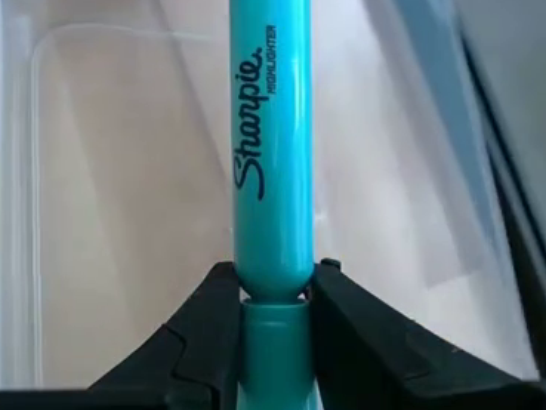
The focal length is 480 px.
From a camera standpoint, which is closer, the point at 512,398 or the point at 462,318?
the point at 512,398

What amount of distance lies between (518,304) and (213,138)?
0.18m

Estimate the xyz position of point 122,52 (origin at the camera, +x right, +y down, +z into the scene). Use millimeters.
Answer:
(-63, -64, 199)

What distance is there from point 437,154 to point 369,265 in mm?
79

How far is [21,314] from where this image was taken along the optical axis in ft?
0.54

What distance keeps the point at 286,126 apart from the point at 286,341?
41 millimetres

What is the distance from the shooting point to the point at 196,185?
0.655ft

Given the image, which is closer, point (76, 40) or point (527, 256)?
point (76, 40)

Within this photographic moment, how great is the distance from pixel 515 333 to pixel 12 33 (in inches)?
10.72

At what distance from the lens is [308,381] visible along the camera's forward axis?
0.311ft

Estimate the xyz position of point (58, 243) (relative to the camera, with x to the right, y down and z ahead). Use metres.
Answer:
(-0.079, 0.014, 0.172)

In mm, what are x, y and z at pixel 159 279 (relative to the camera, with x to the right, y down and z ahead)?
(-44, 29, 185)

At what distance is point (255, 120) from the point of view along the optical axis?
9.6 cm

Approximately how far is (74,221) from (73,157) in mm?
25

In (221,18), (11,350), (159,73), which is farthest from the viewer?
(221,18)

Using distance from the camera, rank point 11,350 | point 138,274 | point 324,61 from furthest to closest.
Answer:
point 324,61, point 138,274, point 11,350

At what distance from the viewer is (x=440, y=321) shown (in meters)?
0.24

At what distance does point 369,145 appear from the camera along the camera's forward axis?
24.8cm

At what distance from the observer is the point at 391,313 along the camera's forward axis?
84 millimetres

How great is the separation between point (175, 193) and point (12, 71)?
7.8 centimetres

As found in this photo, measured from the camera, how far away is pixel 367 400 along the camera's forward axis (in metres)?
0.07

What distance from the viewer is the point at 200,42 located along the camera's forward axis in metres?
0.22
